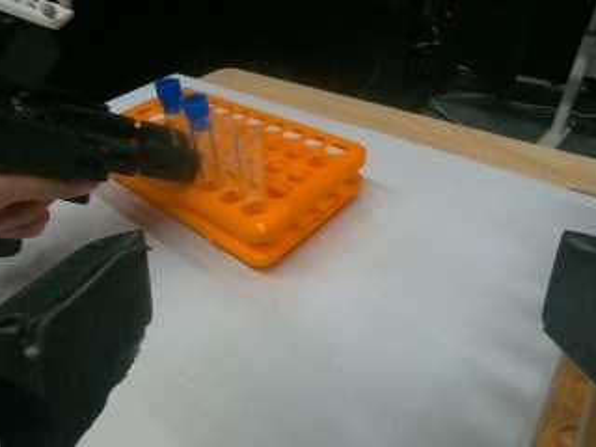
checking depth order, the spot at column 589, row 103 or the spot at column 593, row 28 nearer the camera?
spot at column 593, row 28

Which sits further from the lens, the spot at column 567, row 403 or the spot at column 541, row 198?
spot at column 541, row 198

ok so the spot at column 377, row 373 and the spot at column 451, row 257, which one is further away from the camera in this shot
spot at column 451, row 257

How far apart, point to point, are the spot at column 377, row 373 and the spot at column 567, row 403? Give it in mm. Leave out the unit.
90

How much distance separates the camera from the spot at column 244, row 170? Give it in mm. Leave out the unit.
250

